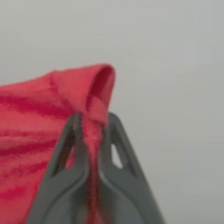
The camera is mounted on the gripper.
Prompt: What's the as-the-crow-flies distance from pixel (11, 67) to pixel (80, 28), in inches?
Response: 3.9 inches

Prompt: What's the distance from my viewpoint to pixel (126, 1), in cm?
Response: 38.6 centimeters

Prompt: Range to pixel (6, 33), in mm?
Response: 405 millimeters

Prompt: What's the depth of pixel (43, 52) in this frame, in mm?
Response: 417 millimeters

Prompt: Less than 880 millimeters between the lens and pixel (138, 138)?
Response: yes

